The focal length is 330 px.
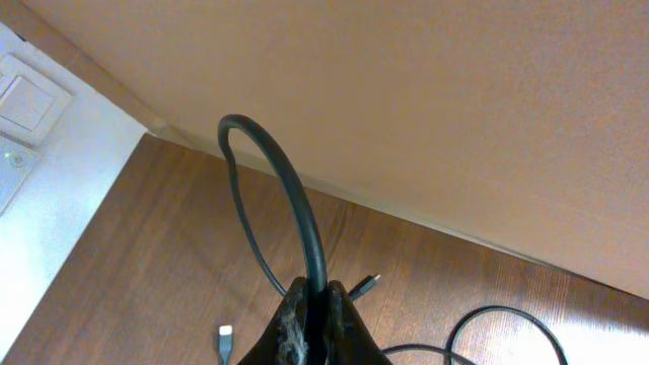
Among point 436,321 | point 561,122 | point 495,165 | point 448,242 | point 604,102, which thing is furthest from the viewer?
point 448,242

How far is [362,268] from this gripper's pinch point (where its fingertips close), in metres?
0.379

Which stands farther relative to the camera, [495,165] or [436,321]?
[436,321]

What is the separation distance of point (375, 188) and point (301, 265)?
15.9cm

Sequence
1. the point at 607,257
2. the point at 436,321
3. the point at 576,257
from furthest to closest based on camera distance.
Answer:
the point at 436,321 > the point at 576,257 > the point at 607,257

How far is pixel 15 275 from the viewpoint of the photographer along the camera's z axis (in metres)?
0.475

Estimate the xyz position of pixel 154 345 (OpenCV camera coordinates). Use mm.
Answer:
(-240, 236, 468)

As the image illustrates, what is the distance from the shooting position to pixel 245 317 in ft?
1.513

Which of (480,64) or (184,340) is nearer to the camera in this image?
(480,64)

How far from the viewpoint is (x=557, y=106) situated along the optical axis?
19.0 centimetres

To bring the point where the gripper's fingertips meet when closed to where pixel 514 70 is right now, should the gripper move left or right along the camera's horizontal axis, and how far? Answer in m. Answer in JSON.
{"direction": "right", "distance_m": 0.106}

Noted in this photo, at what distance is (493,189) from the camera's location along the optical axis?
30.4 centimetres

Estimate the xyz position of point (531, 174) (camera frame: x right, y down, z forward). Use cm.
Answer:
(16.7, -0.5, 26.0)

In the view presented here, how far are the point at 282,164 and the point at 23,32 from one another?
1.588 ft

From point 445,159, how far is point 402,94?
0.087 m

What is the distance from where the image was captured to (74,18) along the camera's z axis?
0.346 m

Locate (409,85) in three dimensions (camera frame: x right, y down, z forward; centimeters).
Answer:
(6.0, -6.5, 22.5)

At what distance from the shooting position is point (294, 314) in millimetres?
71

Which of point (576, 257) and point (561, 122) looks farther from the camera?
point (576, 257)

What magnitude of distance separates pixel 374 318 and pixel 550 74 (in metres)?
0.357

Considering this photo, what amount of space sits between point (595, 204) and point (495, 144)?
102 mm

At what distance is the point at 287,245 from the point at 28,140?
0.375 meters

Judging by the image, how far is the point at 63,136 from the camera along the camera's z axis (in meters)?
0.476

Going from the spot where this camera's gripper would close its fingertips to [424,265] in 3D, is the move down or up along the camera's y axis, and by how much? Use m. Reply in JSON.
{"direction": "down", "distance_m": 0.080}

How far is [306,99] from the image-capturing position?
299 millimetres

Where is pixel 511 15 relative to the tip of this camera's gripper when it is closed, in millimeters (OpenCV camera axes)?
(89, -113, 59)

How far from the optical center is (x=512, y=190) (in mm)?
293
